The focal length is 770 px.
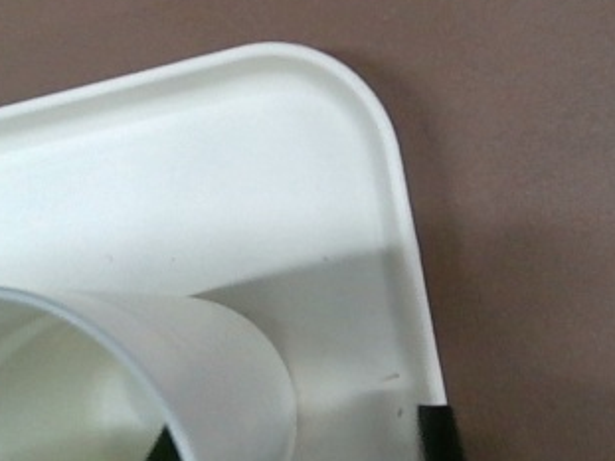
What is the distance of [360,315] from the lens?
191 mm

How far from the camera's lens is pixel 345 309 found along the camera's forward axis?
19.2 centimetres

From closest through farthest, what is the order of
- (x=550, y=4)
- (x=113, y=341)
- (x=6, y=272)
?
(x=113, y=341) → (x=550, y=4) → (x=6, y=272)

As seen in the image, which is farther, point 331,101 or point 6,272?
point 6,272

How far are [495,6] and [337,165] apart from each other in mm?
56

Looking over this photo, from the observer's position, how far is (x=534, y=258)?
0.182m

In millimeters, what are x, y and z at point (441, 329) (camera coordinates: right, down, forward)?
(33, 24, 189)

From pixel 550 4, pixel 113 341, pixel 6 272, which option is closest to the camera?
pixel 113 341

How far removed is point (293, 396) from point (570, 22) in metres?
0.115

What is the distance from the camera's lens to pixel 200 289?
0.203 m

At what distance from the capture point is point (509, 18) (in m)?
0.183

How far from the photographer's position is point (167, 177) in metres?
0.205

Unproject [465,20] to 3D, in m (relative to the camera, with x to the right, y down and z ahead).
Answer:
(0.040, -0.052, 0.186)

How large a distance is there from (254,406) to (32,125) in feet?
0.349

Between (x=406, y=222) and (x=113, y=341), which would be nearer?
(x=113, y=341)

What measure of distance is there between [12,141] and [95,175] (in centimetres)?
2.8

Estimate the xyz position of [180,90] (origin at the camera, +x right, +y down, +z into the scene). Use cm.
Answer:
(-3.3, -3.7, 20.2)

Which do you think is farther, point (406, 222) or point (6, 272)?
point (6, 272)

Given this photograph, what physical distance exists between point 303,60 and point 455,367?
0.275 feet

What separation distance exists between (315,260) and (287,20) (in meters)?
0.063

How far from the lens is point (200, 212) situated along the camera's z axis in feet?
0.664

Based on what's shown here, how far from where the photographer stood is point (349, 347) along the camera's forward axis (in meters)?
0.192

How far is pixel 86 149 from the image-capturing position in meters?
0.212
